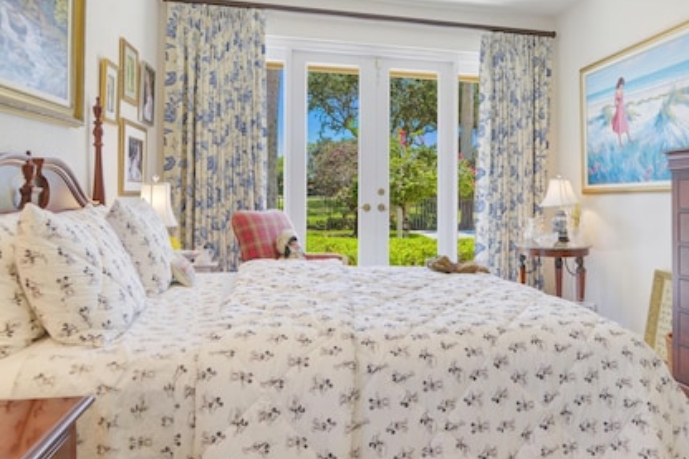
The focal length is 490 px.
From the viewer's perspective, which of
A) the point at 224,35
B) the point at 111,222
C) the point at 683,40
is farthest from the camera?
the point at 224,35

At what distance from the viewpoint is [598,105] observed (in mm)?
3858

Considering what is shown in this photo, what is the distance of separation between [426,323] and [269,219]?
2.33m

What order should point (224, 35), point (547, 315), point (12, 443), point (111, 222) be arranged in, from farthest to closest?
1. point (224, 35)
2. point (111, 222)
3. point (547, 315)
4. point (12, 443)

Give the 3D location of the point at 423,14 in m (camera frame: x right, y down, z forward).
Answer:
(0.74, -2.00, 4.37)

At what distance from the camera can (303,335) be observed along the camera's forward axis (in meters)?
1.56

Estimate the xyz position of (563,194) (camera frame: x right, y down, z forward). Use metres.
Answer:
(1.89, -0.30, 4.04)

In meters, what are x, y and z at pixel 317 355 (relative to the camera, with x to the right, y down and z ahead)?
(-0.07, 0.36, 1.51)

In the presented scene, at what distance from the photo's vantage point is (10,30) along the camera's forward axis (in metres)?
1.91

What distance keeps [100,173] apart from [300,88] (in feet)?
7.01

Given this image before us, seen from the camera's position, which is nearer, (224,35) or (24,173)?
(24,173)

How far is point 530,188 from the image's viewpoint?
15.0 feet

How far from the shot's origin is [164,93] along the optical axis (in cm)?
411

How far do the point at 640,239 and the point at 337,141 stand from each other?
8.73 ft

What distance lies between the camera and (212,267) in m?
3.42

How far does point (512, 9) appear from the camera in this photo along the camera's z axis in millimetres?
4343

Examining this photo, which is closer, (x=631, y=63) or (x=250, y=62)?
(x=631, y=63)

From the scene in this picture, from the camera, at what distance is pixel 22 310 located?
1.56 metres

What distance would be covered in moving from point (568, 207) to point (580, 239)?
322 mm

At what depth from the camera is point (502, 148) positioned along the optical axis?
4529mm

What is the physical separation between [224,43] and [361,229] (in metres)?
2.00

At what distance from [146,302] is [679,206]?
270 cm

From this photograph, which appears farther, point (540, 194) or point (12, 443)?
point (540, 194)
